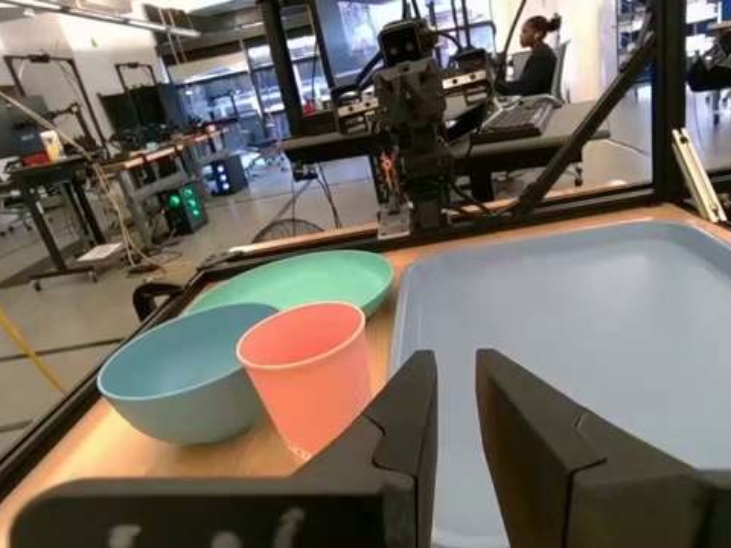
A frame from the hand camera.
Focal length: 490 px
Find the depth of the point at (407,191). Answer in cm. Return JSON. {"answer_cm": 74.1}
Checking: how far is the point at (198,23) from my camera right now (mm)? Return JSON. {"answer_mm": 4924}
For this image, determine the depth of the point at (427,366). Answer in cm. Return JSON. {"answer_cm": 9.6}
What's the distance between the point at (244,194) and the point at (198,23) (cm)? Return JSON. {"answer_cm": 167.7}
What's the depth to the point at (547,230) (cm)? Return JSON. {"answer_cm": 69.4}
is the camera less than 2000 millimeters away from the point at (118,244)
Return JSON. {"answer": false}
